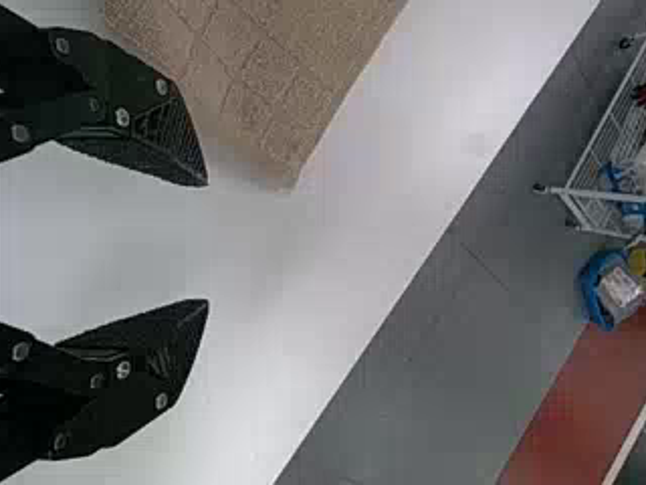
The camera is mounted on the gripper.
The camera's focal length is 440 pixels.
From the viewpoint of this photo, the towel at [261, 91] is 25.6 centimetres away.
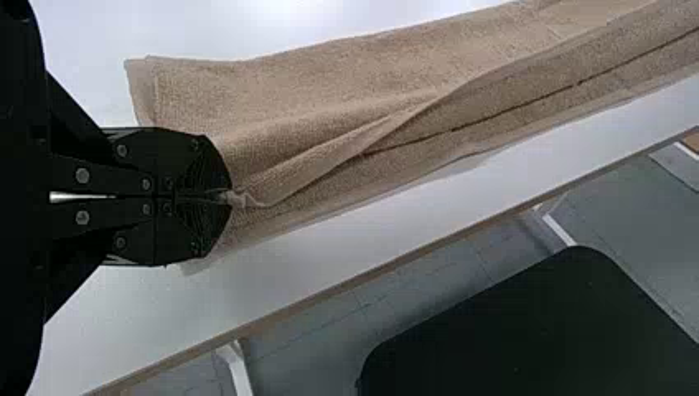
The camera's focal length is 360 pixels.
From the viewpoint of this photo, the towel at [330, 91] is 28.3 centimetres away.
